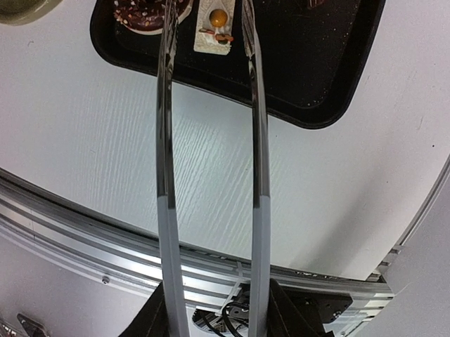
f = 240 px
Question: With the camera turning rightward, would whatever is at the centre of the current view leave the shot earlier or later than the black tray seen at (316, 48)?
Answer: Earlier

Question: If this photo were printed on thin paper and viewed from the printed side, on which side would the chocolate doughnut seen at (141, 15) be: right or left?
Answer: Left

